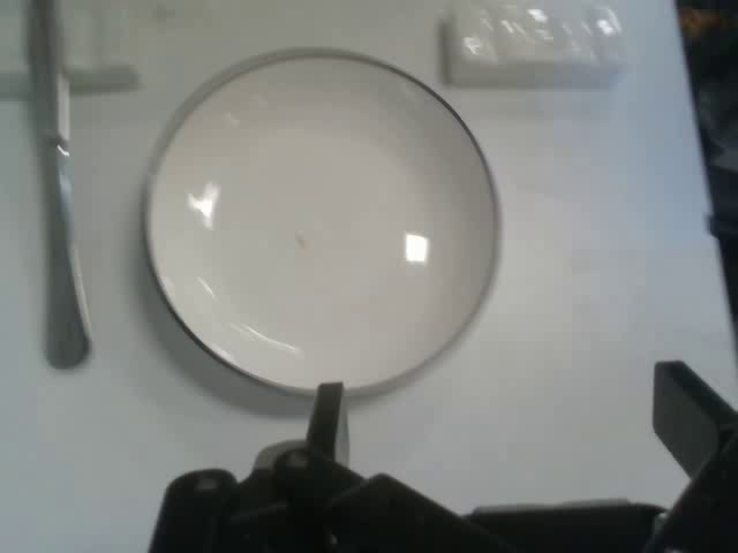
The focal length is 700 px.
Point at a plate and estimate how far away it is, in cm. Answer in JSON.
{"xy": [321, 213], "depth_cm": 38.6}
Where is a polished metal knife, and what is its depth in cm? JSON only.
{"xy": [67, 323], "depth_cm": 36.1}
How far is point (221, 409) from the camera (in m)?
0.36
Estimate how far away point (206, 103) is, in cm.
37.1
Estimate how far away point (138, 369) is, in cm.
36.0
